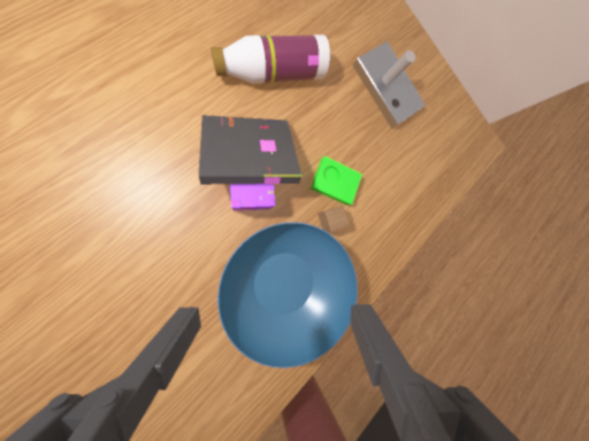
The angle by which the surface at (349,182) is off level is 0 degrees.
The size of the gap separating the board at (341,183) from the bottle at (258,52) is 4.4 in.
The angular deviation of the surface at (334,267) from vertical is 42 degrees.
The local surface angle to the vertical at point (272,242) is 50 degrees.
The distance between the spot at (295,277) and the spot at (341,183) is 6.0 in.
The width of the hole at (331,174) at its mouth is 1.0 in.
